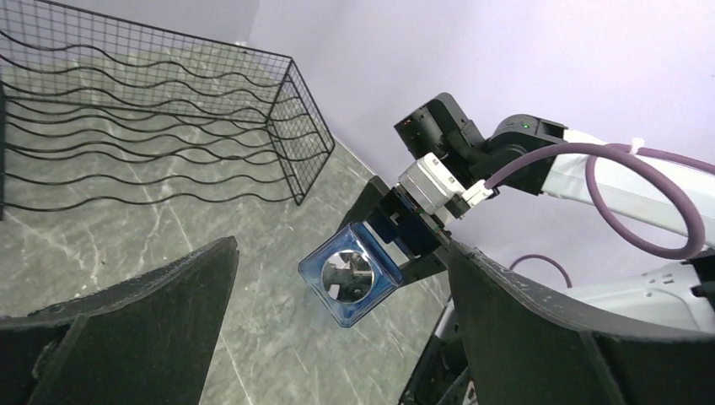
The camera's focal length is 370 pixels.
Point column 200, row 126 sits 61.0 centimetres from the camera.
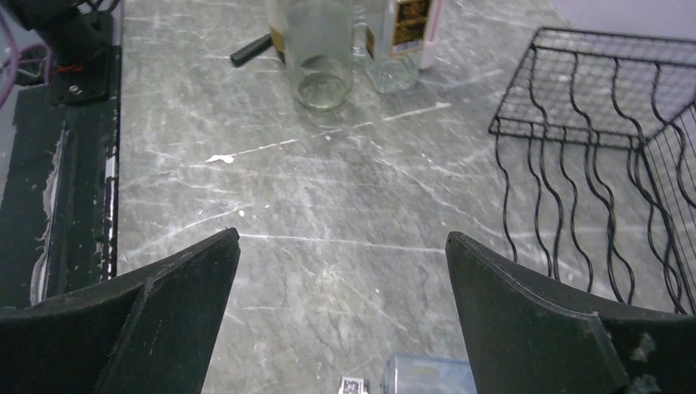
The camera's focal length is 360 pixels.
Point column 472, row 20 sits 58.5 centimetres from the camera.
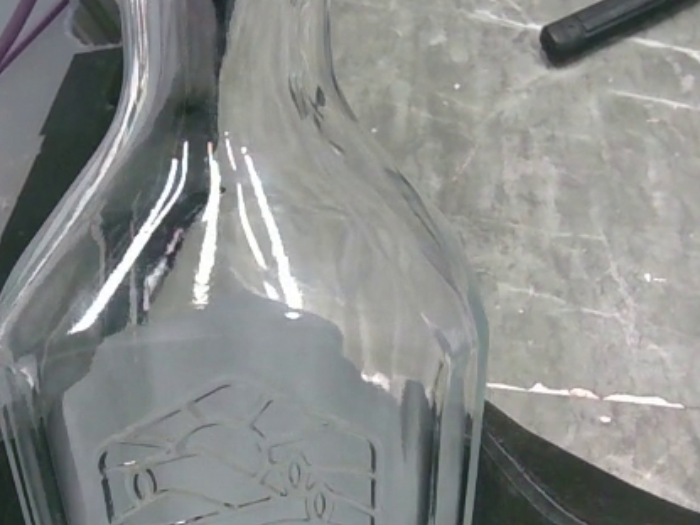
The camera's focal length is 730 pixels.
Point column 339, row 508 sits 9.4 centimetres from the camera.
